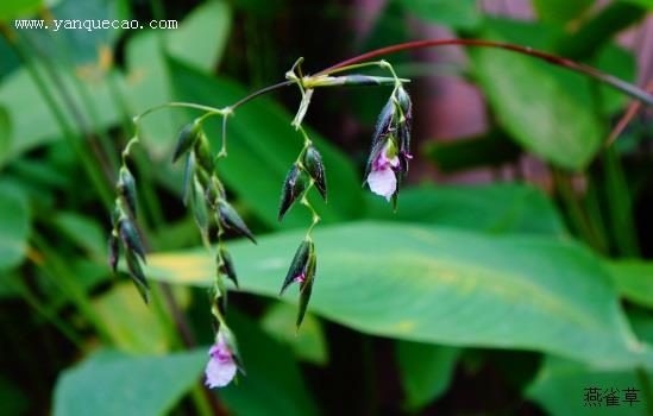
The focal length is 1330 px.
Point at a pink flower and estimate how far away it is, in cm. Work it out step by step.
Pixel: (384, 171)
Edges: (381, 195), (389, 140)
Size in the image = √((389 - 381)² + (195 - 140)²) = 56 px
Actual size ≈ 1.3 cm
Distance = focal length · actual size / size in the image = 1330 · 1.3 / 56 = 30.9 cm
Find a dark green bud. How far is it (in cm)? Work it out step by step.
Pixel: (306, 288)
Edges: (297, 328), (314, 253)
Size in the image = √((314 - 297)² + (328 - 253)²) = 77 px
Actual size ≈ 1.9 cm
Distance = focal length · actual size / size in the image = 1330 · 1.9 / 77 = 32.8 cm
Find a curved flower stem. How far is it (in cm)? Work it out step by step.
Pixel: (506, 46)
Edges: (318, 73), (651, 96)
Size in the image = √((651 - 318)² + (96 - 73)²) = 334 px
Actual size ≈ 10.0 cm
Distance = focal length · actual size / size in the image = 1330 · 10.0 / 334 = 39.8 cm
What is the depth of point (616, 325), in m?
0.544
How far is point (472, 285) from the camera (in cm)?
57.1
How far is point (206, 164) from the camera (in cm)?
34.1
